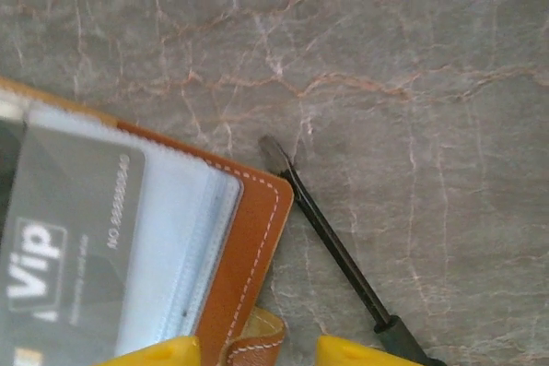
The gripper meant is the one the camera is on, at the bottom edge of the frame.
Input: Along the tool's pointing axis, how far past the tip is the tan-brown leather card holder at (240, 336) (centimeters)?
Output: I'd say 1.3 cm.
